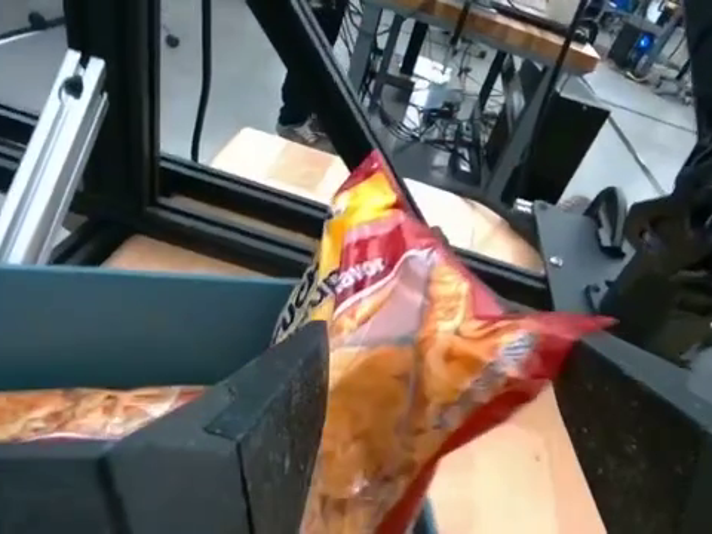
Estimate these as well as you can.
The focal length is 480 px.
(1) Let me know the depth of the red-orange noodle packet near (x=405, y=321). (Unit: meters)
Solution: 0.101 meters
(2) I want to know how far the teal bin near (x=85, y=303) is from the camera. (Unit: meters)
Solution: 0.186 meters
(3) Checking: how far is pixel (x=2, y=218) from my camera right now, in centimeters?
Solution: 23.7 centimeters
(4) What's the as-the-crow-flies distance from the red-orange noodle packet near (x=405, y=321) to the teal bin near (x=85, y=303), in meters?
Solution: 0.141 meters
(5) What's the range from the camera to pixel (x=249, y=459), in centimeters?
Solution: 6.3 centimeters
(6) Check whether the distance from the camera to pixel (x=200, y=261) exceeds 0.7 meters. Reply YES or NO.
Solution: NO
